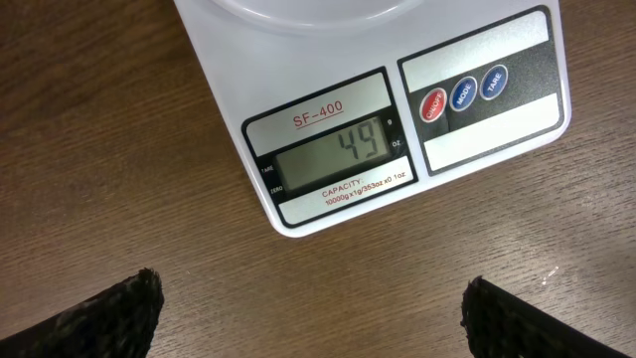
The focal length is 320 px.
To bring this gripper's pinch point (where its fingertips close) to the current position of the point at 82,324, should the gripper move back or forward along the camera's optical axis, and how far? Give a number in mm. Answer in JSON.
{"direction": "back", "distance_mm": 29}

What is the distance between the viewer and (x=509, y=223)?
177 mm

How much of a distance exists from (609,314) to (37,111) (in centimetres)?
33.3

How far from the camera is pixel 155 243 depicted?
175mm

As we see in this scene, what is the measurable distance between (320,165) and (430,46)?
0.235 ft

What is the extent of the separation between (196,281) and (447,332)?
147mm

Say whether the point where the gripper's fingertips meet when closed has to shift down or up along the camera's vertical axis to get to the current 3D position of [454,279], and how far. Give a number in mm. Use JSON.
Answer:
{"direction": "down", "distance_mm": 22}

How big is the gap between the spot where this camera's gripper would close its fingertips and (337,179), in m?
0.069

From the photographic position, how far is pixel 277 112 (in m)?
0.143

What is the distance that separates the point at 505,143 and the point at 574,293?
0.105 metres

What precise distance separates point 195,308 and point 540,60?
215mm

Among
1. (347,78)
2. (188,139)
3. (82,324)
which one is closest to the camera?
(82,324)

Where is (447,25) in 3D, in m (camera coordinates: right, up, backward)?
(0.056, 0.067, -0.138)

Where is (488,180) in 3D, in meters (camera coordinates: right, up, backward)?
(0.091, 0.000, -0.173)

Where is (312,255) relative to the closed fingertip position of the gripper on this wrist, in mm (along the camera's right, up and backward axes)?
(-2, -7, -82)

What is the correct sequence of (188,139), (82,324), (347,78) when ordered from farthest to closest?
(188,139), (347,78), (82,324)

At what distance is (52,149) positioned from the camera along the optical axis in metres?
0.166

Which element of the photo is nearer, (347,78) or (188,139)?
(347,78)

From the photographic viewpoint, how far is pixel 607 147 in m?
0.171

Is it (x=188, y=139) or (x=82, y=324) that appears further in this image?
(x=188, y=139)

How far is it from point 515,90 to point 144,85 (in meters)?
0.179

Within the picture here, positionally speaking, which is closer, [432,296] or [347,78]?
[347,78]

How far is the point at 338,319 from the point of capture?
0.184 meters

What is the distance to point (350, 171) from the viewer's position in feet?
0.503

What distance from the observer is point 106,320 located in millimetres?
73

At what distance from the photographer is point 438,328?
18.6cm

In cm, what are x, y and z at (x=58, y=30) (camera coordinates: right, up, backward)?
(-12.8, 7.4, -15.7)
